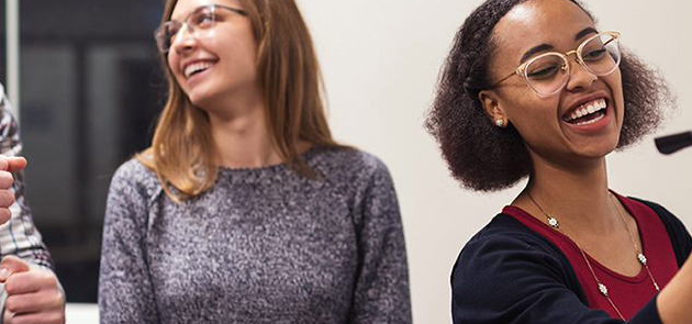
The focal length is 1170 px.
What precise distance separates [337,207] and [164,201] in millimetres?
294

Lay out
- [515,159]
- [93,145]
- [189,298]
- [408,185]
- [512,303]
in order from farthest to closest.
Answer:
[93,145]
[408,185]
[189,298]
[515,159]
[512,303]

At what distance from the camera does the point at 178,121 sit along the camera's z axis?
2.08 meters

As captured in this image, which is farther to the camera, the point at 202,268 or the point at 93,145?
the point at 93,145

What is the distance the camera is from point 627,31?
7.80ft

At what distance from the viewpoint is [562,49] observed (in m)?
1.43

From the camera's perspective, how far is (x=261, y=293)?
1.89m

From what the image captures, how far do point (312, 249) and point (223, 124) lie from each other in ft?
0.95

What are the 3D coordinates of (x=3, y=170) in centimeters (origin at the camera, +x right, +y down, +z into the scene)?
(-47, 1, 162)

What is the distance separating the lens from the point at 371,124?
256cm

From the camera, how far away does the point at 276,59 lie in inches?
80.0

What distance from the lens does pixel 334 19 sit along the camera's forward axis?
2565 millimetres

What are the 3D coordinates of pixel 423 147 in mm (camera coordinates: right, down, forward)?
(167, -31, 2529)

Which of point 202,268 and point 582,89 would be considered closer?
point 582,89

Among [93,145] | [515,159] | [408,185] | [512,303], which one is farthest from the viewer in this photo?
[93,145]

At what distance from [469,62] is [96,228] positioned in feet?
6.42

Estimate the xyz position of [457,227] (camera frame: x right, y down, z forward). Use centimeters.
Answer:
(24, 14, 250)

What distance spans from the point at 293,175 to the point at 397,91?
60 centimetres

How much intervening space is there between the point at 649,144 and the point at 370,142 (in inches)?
23.2

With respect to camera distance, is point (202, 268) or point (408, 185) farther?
point (408, 185)

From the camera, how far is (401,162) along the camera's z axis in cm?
254

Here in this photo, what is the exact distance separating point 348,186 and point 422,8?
65cm

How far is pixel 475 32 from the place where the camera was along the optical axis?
4.98 ft
